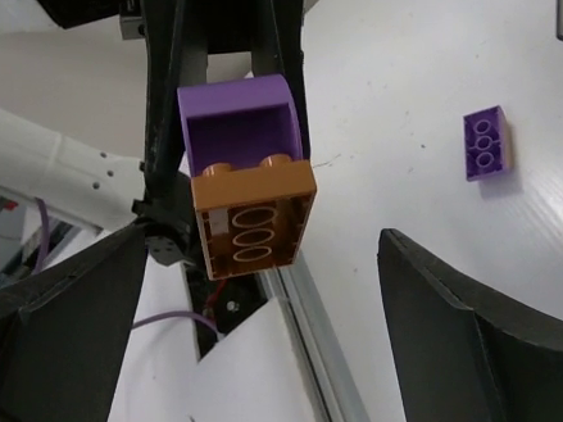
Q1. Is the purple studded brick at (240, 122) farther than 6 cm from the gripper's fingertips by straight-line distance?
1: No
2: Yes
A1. 1

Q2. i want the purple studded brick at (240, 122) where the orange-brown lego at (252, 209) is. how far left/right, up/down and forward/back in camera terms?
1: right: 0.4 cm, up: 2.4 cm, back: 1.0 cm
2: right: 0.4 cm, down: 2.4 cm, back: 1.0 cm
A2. 2

